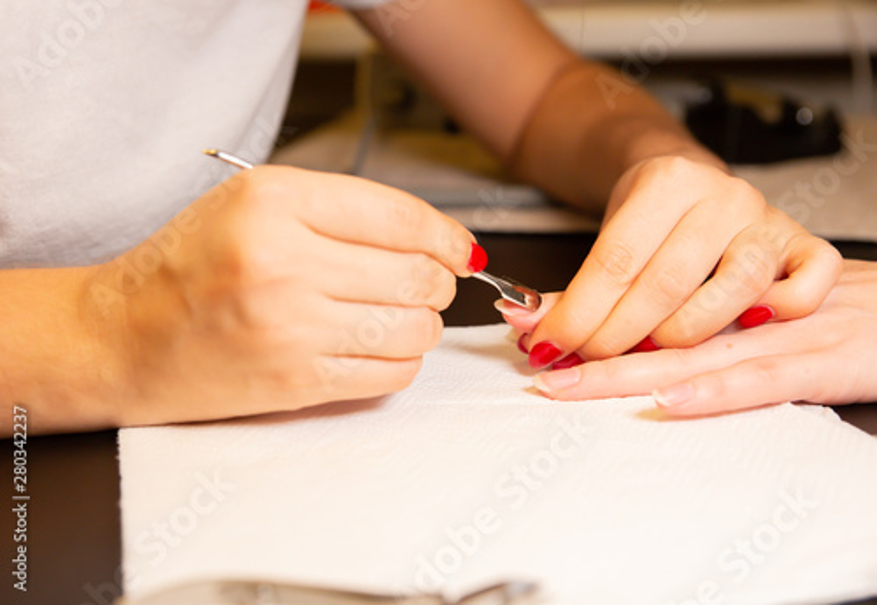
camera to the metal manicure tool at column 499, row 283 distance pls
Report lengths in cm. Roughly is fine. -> 41cm from the camera.
